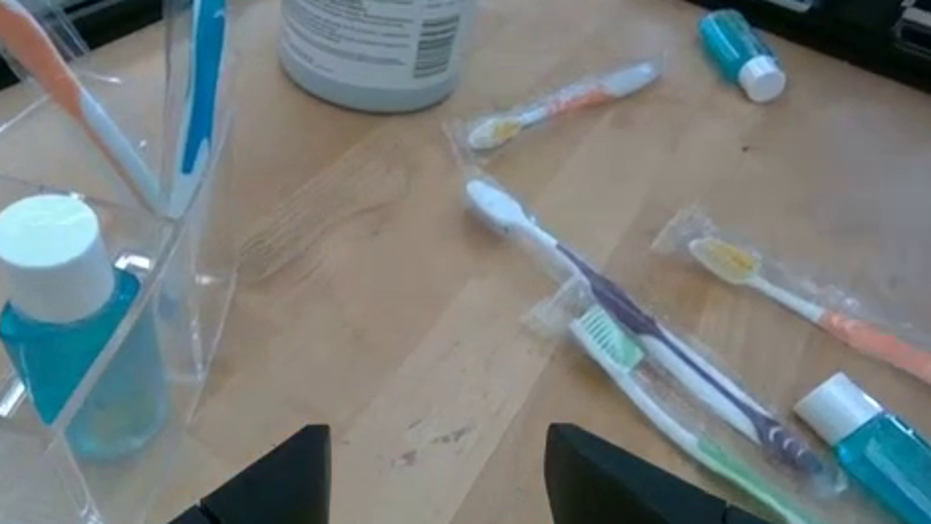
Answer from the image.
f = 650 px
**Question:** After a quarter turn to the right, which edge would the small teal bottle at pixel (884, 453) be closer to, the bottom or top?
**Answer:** bottom

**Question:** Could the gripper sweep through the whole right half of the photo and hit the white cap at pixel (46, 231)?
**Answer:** no

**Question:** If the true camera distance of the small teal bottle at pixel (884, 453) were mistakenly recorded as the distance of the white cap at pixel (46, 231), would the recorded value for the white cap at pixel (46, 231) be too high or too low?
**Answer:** too high

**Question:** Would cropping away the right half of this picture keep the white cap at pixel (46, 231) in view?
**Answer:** yes

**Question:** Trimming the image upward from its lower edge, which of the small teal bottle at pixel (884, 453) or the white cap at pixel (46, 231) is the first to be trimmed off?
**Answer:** the small teal bottle

